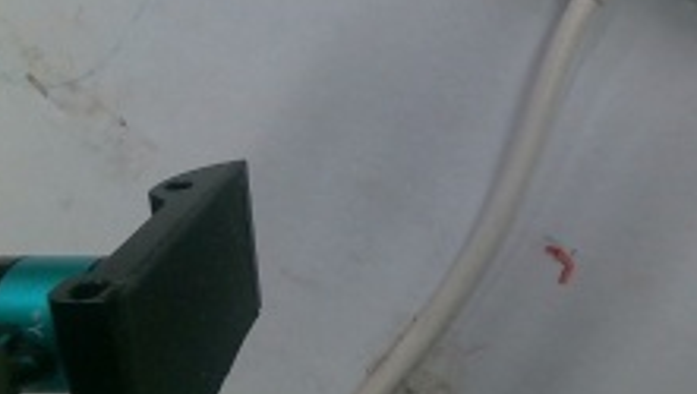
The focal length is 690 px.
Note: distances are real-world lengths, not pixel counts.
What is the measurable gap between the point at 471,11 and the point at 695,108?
0.069 meters

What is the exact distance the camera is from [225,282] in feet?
0.335

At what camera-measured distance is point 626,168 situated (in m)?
0.180

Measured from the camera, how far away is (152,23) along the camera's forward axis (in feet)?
0.734

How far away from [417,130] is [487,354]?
0.066 m

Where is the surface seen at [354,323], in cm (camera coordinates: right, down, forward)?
(0.2, 3.6, 19.8)

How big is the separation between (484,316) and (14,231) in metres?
0.150

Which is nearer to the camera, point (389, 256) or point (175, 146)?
point (389, 256)

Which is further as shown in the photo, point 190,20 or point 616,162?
point 190,20

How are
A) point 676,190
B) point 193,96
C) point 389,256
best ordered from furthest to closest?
point 193,96 > point 389,256 > point 676,190

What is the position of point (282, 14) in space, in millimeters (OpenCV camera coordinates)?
(-19, -55, 212)

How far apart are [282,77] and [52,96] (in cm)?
7.7

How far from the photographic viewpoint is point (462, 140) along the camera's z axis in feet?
0.635

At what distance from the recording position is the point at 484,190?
0.191m

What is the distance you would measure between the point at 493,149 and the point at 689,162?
0.176ft

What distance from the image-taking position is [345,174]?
20.2cm

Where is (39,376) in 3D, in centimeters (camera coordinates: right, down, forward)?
(-3.4, 2.0, 8.1)

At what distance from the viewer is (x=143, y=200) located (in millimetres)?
220

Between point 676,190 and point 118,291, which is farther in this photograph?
point 676,190

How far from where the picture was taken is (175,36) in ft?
0.726

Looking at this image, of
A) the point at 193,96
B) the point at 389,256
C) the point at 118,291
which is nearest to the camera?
the point at 118,291

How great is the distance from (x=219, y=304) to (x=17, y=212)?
0.158 m

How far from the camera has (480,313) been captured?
0.618ft
